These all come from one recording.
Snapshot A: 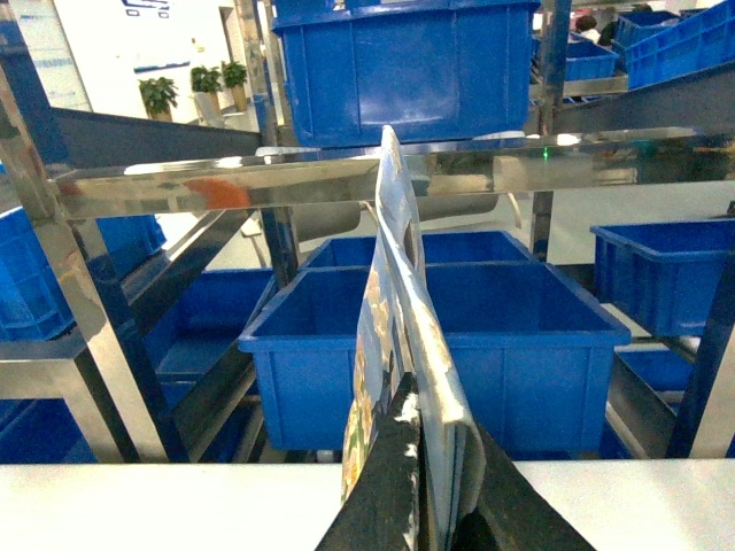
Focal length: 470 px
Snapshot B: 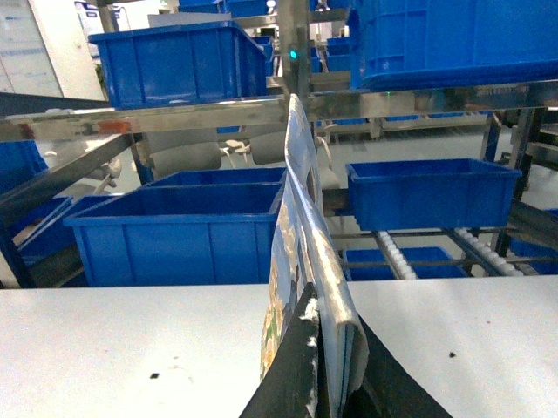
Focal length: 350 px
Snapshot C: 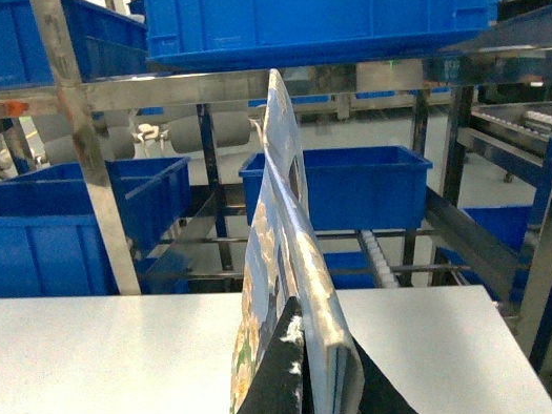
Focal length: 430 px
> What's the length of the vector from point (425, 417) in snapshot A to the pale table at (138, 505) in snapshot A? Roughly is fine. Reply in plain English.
distance from point (425, 417) in snapshot A to the pale table at (138, 505) in snapshot A is roughly 0.56m
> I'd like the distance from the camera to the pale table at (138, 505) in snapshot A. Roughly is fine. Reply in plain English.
The range from the camera to the pale table at (138, 505) in snapshot A is 0.51m.
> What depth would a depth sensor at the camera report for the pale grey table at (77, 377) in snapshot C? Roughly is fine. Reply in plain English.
Relative to the camera, the pale grey table at (77, 377) in snapshot C sits at a depth of 0.55m.
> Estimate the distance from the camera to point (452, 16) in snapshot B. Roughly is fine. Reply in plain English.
The depth at point (452, 16) in snapshot B is 0.47m.
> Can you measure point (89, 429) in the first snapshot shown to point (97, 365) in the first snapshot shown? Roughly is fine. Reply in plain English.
The distance of point (89, 429) in the first snapshot shown from point (97, 365) in the first snapshot shown is about 0.11m.
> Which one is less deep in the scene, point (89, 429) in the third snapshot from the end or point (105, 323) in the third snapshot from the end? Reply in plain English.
Comparing point (89, 429) in the third snapshot from the end and point (105, 323) in the third snapshot from the end, the smaller distance from the camera belongs to point (105, 323) in the third snapshot from the end.
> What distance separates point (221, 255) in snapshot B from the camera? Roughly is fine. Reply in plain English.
Relative to the camera, point (221, 255) in snapshot B sits at a depth of 0.74m.
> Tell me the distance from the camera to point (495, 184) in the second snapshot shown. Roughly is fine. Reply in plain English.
Point (495, 184) in the second snapshot shown lies at roughly 1.03m from the camera.
